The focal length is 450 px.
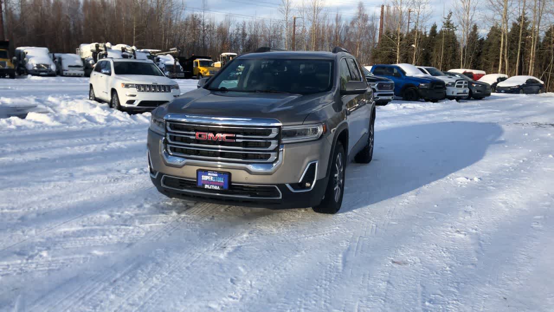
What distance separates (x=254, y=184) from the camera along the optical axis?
412 centimetres

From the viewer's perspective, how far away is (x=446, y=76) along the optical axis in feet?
76.3

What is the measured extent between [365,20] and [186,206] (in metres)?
74.7

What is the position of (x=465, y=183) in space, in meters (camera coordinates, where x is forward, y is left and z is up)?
(6.45, -2.70, -0.39)

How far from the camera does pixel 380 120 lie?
44.4ft

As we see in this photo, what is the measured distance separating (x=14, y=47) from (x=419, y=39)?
159 feet

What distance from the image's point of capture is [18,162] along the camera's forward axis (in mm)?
6730

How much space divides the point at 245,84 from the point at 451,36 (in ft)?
252

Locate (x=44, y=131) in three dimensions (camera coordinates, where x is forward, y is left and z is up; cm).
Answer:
(938, 483, 51)

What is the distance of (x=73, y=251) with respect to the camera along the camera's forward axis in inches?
148

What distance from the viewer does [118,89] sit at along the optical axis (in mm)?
12758

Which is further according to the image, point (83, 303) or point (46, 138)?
point (46, 138)

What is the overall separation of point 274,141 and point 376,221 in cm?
152

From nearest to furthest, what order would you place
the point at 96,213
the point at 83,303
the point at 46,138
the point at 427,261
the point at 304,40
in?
the point at 83,303
the point at 427,261
the point at 96,213
the point at 46,138
the point at 304,40

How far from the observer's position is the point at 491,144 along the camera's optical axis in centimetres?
979

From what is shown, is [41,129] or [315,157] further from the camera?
[41,129]

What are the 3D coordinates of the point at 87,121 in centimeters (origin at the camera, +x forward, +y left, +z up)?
(1075, 452, 83)

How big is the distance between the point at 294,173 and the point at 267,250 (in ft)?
2.41

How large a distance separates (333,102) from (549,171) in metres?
4.49

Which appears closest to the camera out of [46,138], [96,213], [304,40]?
[96,213]

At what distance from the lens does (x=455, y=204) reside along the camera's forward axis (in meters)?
5.44

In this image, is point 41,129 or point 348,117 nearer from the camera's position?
point 348,117

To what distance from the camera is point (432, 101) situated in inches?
845
